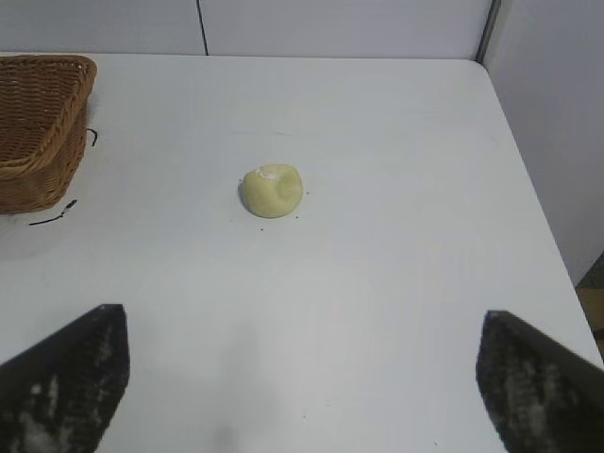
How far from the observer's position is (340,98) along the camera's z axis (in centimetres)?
60.7

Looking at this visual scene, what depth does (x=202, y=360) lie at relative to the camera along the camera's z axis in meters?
0.369

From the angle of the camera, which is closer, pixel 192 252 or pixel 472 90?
pixel 192 252

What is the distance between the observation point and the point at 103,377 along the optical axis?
107 mm

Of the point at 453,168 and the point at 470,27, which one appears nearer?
the point at 453,168

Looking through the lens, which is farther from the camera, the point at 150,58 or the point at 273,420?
the point at 150,58

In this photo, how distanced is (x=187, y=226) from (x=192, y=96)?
221mm

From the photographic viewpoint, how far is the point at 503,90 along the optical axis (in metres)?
0.662

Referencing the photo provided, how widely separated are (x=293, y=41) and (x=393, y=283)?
39.7 cm

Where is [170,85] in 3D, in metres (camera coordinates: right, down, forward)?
(-0.175, -0.170, 0.631)

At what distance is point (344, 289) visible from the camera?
0.411m

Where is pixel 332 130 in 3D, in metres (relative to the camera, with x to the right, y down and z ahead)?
(0.032, -0.099, 0.562)

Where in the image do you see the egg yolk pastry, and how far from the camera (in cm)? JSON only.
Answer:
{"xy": [273, 191], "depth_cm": 45.4}

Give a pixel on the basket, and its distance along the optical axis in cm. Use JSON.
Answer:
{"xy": [42, 179], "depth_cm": 44.5}

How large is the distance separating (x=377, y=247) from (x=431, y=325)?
87 mm

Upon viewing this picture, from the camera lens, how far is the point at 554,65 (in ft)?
2.068

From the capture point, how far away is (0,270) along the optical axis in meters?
0.430

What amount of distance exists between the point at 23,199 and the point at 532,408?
47.1 cm

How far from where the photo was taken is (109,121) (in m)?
0.579
